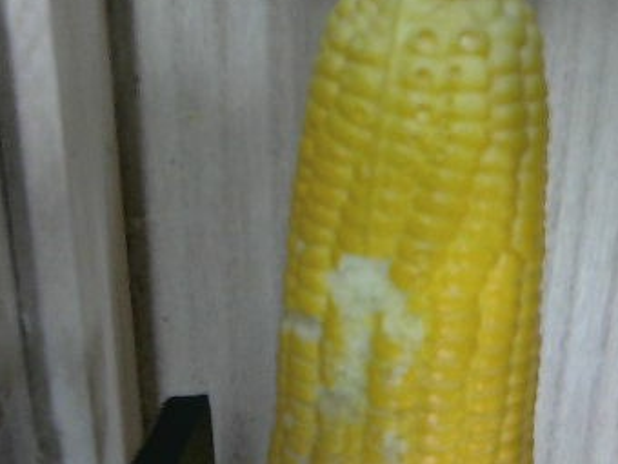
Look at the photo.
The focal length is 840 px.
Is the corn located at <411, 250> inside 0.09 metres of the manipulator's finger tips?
yes
